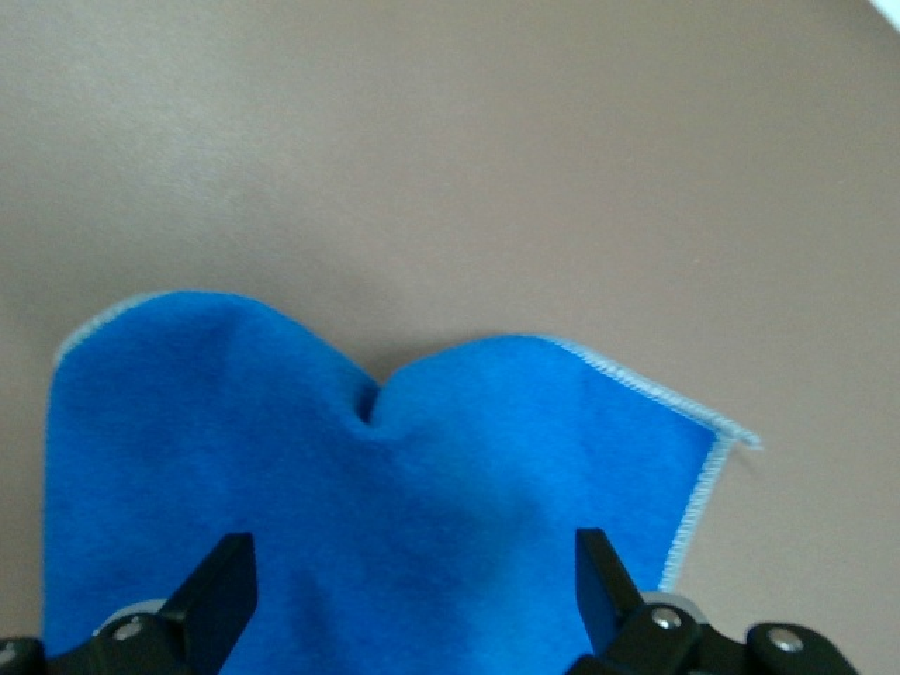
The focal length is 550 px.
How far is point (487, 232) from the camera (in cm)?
21.1
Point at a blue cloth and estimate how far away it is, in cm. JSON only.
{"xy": [414, 506], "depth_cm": 16.1}
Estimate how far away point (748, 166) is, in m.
0.226
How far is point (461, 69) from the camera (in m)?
0.221
